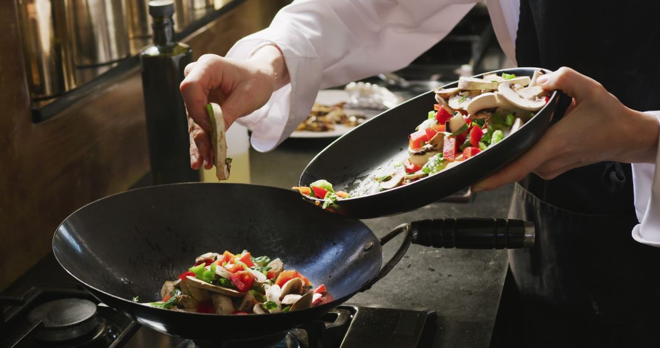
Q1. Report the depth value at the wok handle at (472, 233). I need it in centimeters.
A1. 102.6 centimeters.

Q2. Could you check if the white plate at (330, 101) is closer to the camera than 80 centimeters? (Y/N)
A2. N.

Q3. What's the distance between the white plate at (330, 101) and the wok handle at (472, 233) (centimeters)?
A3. 83.6 centimeters.

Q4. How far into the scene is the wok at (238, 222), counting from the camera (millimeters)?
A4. 1090 millimeters.

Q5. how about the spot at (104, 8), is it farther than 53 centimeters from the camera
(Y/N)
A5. Y.

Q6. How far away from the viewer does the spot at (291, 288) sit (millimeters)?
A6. 982 millimeters.

